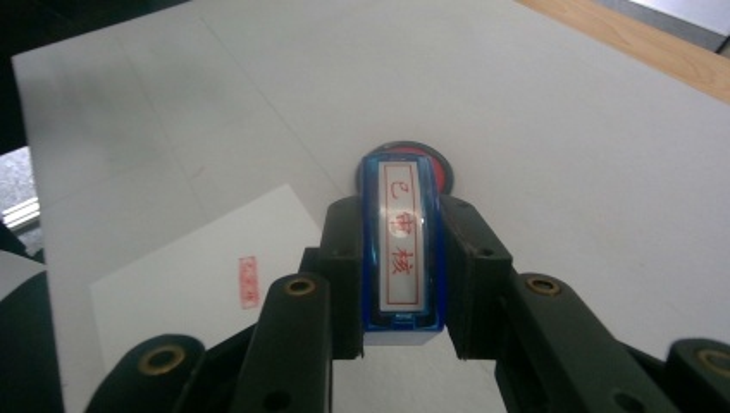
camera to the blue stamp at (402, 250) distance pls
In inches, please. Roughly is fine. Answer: 4 inches
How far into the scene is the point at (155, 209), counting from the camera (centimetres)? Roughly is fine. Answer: 28 centimetres
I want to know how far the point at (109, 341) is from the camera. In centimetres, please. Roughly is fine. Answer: 22 centimetres
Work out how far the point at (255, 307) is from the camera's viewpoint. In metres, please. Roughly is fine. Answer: 0.23 metres
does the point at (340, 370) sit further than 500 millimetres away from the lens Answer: nope
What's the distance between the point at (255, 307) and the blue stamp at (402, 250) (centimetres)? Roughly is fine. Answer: 17 centimetres
